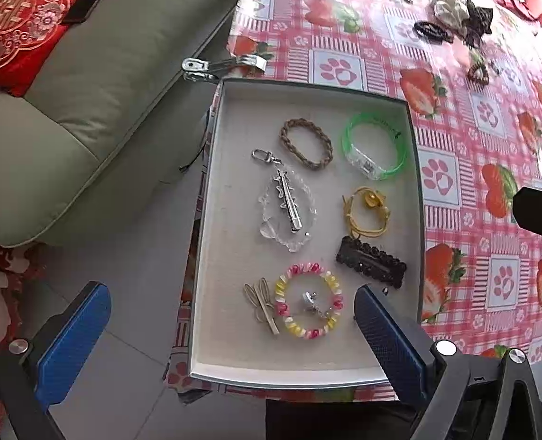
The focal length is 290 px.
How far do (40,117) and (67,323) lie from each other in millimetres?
537

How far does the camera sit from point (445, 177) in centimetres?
31.1

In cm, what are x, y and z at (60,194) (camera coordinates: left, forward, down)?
(34.7, 39.3, -3.8)

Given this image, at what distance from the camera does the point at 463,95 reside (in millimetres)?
341

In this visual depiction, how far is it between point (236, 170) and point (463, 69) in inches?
16.05

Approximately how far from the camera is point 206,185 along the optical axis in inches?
9.92

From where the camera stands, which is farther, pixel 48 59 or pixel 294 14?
pixel 48 59

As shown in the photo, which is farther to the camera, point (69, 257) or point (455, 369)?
point (69, 257)

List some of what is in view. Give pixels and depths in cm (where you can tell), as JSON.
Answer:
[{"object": "red cushion", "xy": [10, 18], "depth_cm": 33.2}, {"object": "metal clip", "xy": [287, 209], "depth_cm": 28.1}, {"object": "green armchair", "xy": [76, 76], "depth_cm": 41.1}, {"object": "braided brown bracelet", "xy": [307, 142]}, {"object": "yellow cord bracelet", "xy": [367, 211]}, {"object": "shallow white tray", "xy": [228, 209], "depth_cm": 28.0}]

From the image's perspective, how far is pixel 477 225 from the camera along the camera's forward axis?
0.994 ft

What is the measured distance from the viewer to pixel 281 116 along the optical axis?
302mm

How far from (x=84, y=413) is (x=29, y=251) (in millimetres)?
596

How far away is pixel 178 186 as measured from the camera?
0.88m

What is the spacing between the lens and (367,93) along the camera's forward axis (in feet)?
0.95

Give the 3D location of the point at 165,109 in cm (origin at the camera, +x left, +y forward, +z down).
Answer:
(22.1, 56.4, -23.7)

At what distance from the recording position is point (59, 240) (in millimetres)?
467

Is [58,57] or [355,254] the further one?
[58,57]

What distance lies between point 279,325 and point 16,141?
52.6 cm
